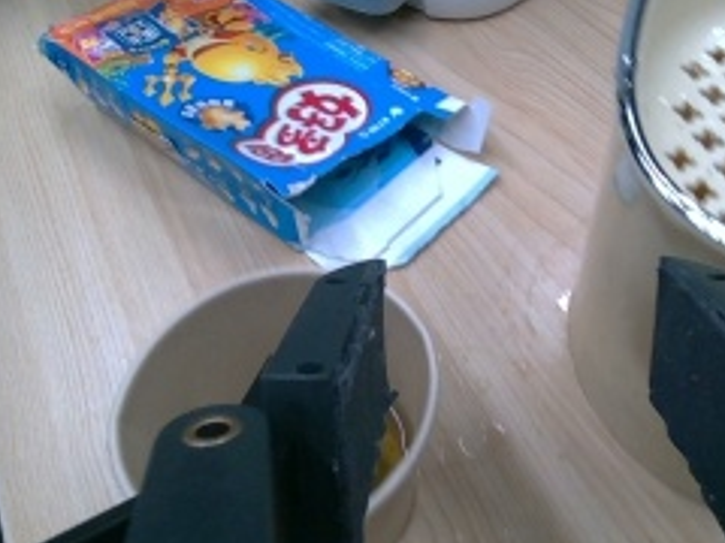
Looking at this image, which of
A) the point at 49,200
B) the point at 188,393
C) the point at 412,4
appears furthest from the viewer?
the point at 412,4

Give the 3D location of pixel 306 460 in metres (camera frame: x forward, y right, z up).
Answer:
(0.078, -0.006, -0.022)

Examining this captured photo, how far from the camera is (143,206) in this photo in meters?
0.309

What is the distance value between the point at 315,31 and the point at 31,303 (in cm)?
17.8

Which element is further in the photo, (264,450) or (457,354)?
(457,354)

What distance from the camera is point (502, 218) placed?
28.0 centimetres

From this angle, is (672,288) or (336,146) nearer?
(672,288)

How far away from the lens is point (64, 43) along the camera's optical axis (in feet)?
1.032

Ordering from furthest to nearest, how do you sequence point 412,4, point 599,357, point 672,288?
point 412,4 → point 599,357 → point 672,288

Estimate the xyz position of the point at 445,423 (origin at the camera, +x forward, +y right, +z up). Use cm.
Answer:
(23.3, 3.0, -5.4)

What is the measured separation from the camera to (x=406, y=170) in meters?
0.299

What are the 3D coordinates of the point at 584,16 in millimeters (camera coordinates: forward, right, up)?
(353, 125, 144)

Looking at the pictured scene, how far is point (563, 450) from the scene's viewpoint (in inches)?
8.69

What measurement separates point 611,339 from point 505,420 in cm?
5.6

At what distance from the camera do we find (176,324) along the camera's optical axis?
6.73 inches

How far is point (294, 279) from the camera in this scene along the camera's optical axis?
178 mm

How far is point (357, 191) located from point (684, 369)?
21.5cm

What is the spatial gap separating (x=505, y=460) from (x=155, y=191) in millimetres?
196

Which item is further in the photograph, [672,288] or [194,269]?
[194,269]

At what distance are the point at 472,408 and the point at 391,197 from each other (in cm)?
10.3

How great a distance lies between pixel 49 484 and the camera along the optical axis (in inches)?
9.48

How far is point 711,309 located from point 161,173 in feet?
0.911

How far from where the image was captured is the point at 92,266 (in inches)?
11.51
